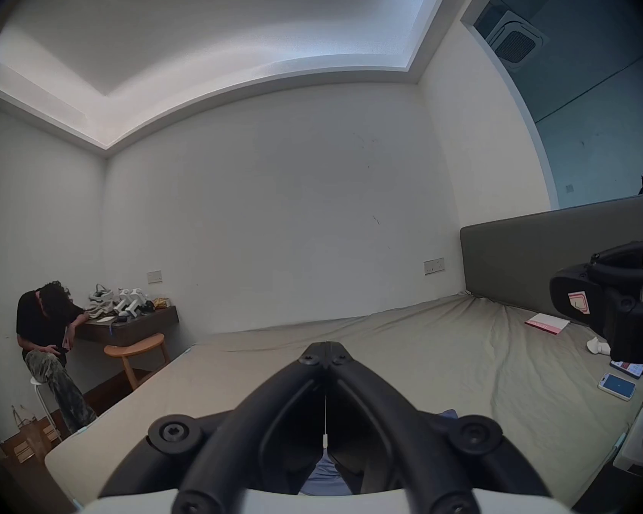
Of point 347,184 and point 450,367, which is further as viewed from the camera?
point 347,184

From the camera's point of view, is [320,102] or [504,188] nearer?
[504,188]

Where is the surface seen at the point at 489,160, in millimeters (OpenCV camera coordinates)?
(1035, -589, 984)

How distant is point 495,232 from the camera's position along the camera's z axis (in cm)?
102.0

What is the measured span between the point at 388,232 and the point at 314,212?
53.4 cm

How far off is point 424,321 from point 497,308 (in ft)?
1.52

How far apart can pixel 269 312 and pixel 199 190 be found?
106.3 centimetres

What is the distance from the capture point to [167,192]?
1.45 metres

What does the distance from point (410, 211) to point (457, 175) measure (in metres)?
0.49

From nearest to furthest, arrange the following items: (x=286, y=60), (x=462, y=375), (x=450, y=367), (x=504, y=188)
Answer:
(x=462, y=375) → (x=450, y=367) → (x=504, y=188) → (x=286, y=60)

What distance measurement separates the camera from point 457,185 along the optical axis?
138.2 centimetres

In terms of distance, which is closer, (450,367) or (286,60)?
(450,367)

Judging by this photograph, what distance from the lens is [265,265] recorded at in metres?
1.46

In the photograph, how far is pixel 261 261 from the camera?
4.797 feet

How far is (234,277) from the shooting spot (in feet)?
4.80

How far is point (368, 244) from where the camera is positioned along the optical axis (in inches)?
57.52

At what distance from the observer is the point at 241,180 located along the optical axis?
145.0cm

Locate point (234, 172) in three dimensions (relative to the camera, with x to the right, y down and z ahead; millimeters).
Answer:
(-651, -628, 1449)

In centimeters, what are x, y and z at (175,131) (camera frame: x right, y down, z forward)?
(-131.8, -111.0, 143.9)

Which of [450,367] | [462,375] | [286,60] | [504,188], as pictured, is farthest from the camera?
[286,60]

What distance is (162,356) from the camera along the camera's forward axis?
3.782 ft

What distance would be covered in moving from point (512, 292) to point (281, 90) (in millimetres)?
2212

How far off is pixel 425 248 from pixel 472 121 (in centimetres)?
97.3
